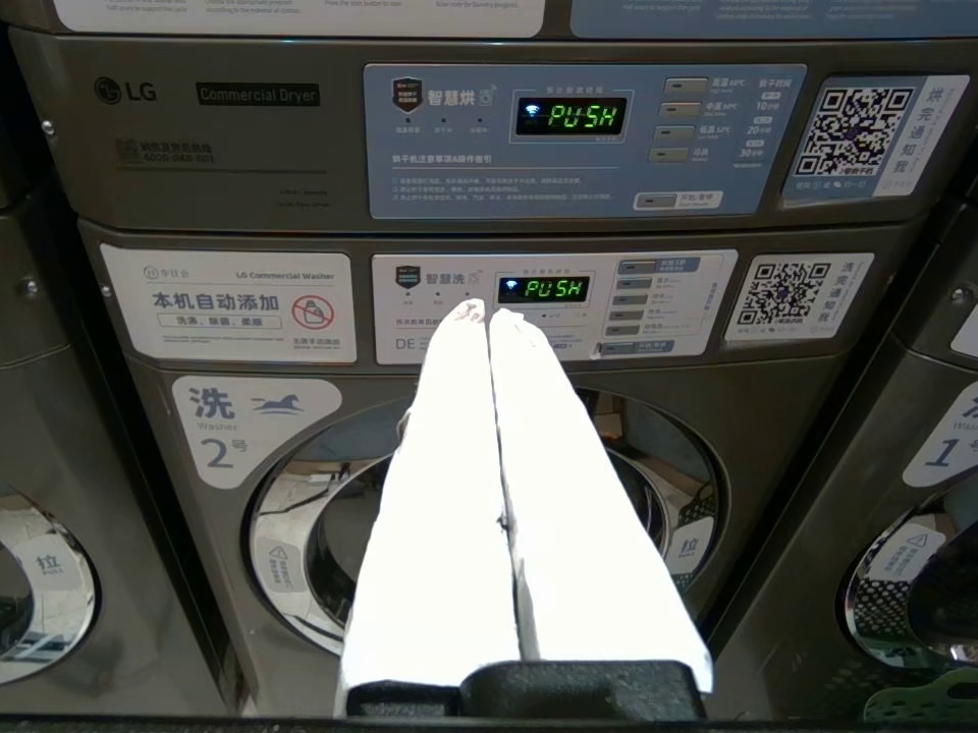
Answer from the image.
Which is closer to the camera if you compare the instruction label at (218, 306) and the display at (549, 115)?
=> the display
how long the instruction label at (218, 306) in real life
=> 0.184 m
